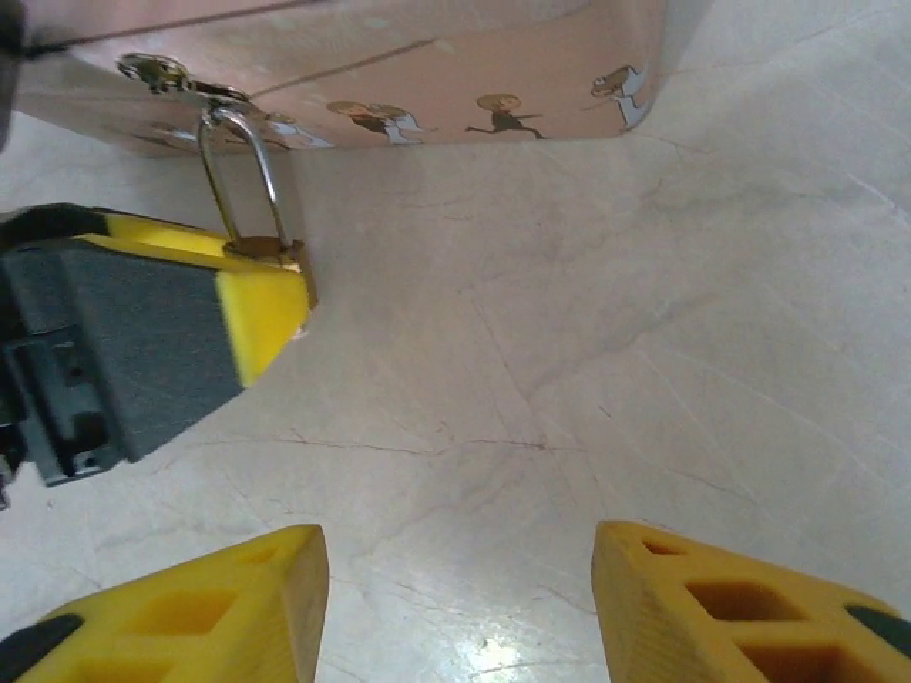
The left/right gap between the gripper fingers and the pink tin at (427, 73) measures 7 millimeters to the left.
In image space, the end effector points at the pink tin at (427, 73) after moving up.
